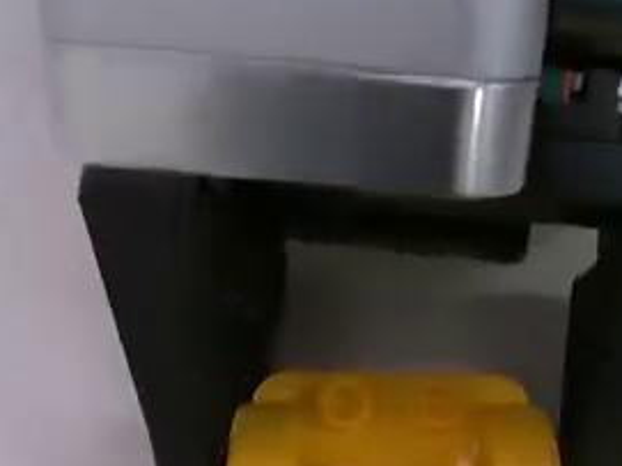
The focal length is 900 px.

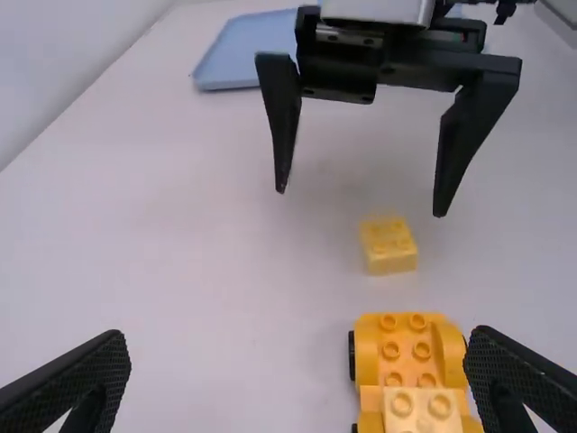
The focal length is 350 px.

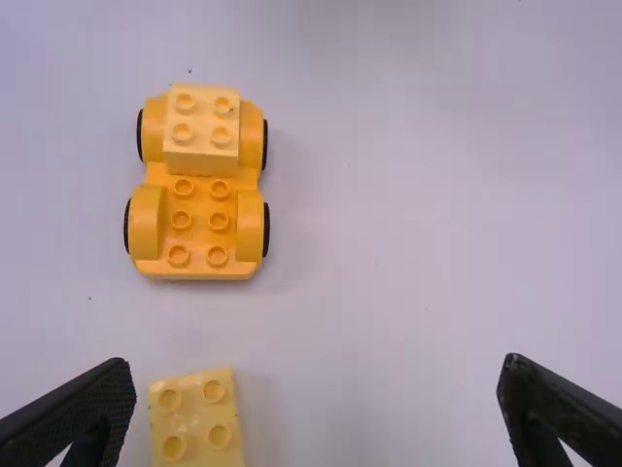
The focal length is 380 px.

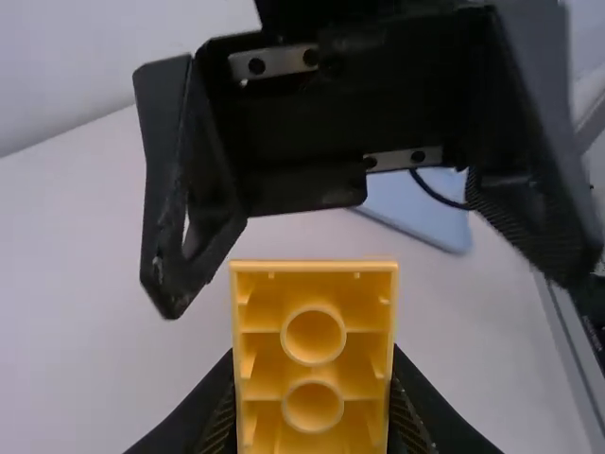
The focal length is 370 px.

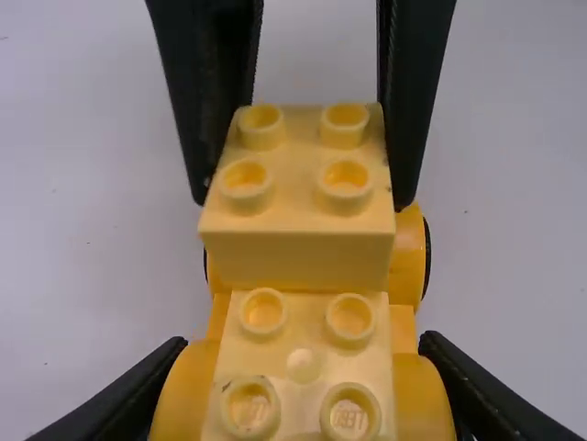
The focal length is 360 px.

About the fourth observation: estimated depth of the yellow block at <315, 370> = 81 millimeters
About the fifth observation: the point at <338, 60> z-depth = 204 millimeters
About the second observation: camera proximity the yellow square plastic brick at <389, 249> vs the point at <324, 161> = the yellow square plastic brick at <389, 249>
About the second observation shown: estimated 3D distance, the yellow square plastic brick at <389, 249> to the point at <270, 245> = 92 millimeters
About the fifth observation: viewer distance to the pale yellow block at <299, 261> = 69 millimeters
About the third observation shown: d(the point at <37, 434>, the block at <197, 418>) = 85 millimeters
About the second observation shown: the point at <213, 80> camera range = 457 millimeters
